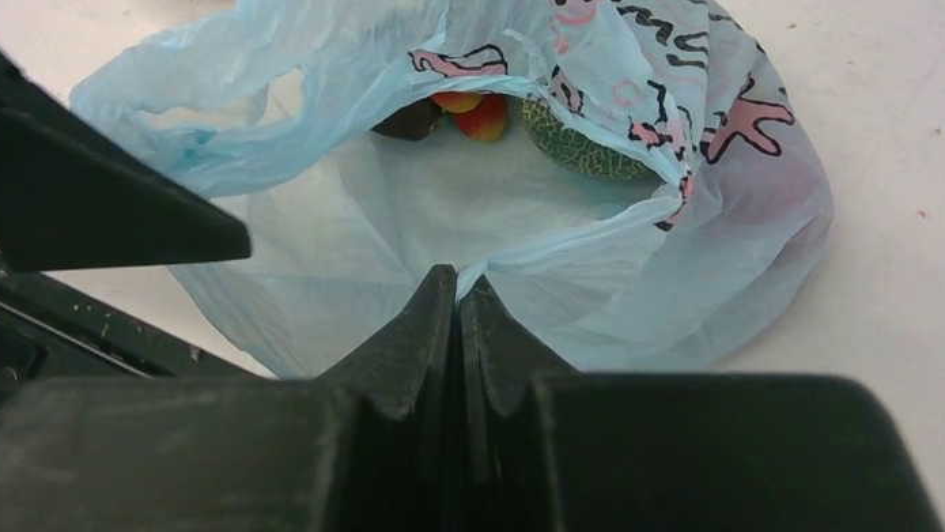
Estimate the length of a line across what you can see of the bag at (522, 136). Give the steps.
Actual span ≈ 30.1 cm
Endpoints: (215, 325), (725, 12)
Apparent span = √((725 − 215)² + (325 − 12)²) = 598 px
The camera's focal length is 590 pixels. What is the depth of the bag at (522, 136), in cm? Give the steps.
Distance from the camera = focal length × actual span / apparent span = 590 × 30.1 / 598 = 29.7 cm
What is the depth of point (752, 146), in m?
0.286
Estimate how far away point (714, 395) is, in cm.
3.2
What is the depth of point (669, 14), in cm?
27.4
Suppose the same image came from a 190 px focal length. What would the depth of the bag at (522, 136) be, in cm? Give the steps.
Distance from the camera = focal length × actual span / apparent span = 190 × 30.1 / 598 = 9.6 cm
